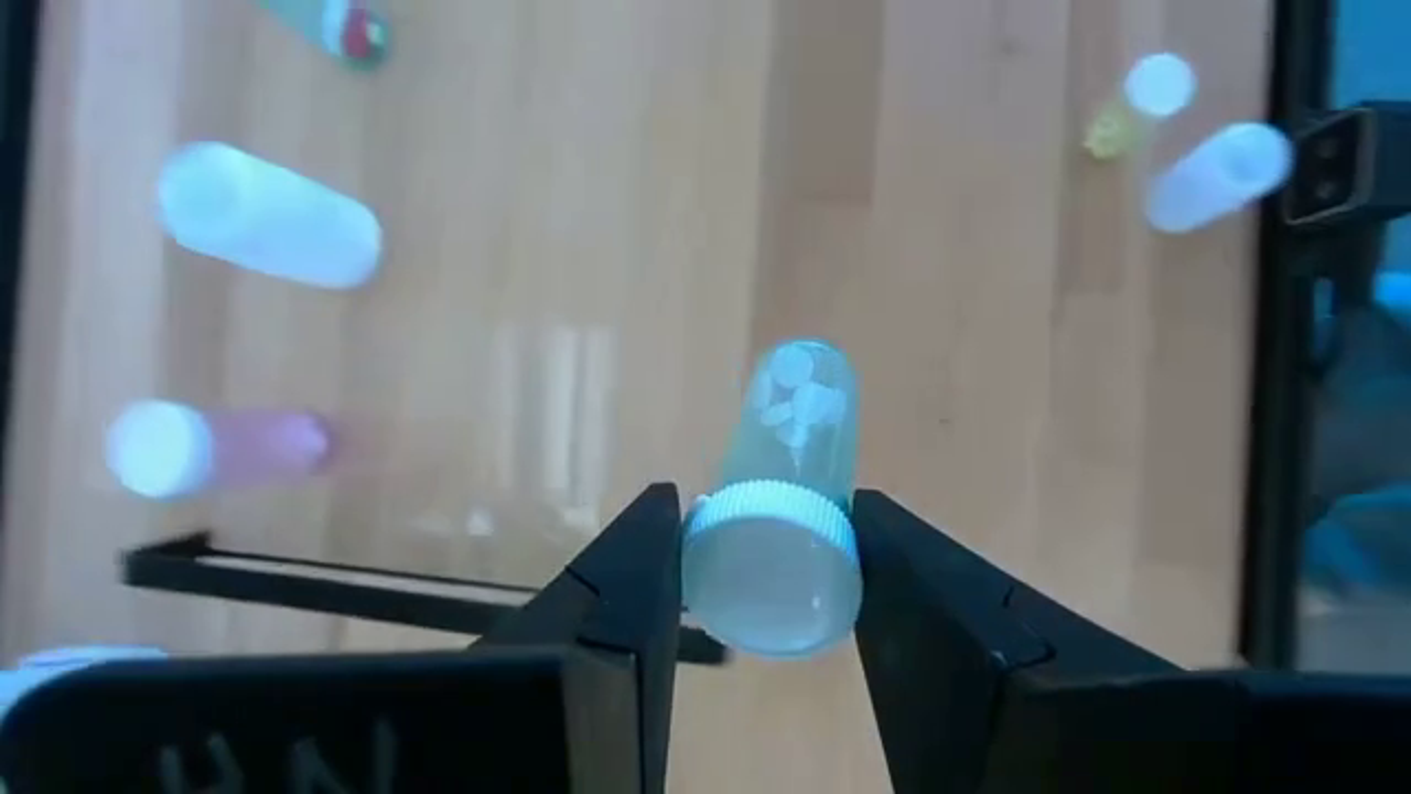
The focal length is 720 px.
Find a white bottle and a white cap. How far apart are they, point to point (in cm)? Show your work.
White bottle: at (252, 212), depth ≈ 19.9 cm
White cap: at (159, 433), depth ≈ 19.8 cm
Difference in the image plane ≈ 6.7 cm
Depth difference = 19.9 − 19.8 = 0.1 cm
Straight-line distance = √(difference in the image plane² + depth difference²) = √(6.7² + 0.1²) = 6.7 cm
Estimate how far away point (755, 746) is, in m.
0.38
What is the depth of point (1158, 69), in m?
0.30
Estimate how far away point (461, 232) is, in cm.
25.2
